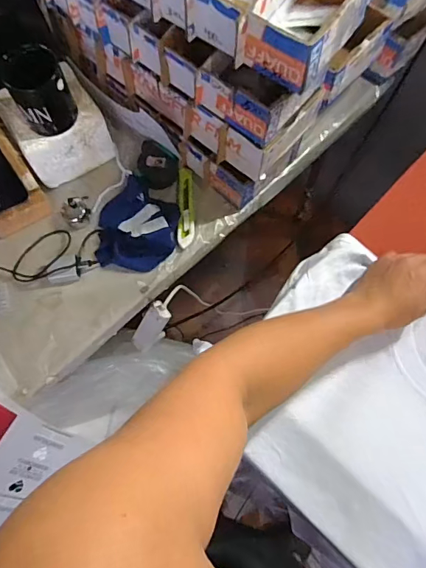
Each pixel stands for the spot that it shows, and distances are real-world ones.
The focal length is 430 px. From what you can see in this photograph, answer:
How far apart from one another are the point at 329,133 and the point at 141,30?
15.85 inches

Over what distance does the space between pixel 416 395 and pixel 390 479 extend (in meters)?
0.106

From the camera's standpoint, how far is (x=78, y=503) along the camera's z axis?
0.623 feet

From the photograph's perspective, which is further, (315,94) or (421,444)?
(315,94)

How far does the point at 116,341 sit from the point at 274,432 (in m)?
0.530

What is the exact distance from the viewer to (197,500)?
0.237 meters

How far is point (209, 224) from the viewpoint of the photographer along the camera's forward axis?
75.9cm

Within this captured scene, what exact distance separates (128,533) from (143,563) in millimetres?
13

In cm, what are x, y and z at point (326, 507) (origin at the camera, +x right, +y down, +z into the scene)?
(13.4, 26.5, 50.0)

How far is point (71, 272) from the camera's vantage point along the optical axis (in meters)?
0.723

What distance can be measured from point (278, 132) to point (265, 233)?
3.152 ft

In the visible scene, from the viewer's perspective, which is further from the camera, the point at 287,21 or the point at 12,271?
the point at 12,271

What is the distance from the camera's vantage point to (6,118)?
72.6 centimetres

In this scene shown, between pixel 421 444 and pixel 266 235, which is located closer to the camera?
pixel 421 444

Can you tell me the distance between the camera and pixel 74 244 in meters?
0.751

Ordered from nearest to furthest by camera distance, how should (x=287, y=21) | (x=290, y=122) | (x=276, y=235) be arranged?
(x=287, y=21), (x=290, y=122), (x=276, y=235)

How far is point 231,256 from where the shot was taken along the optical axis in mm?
1564

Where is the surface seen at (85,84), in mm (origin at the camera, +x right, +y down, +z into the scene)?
(-223, -349, 764)

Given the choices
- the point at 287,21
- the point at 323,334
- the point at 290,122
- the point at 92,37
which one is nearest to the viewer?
the point at 323,334

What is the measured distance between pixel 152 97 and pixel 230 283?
2.982 ft

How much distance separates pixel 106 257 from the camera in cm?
73.9

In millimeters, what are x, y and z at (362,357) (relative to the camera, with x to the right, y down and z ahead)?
(192, 94, 543)

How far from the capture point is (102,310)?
2.376ft
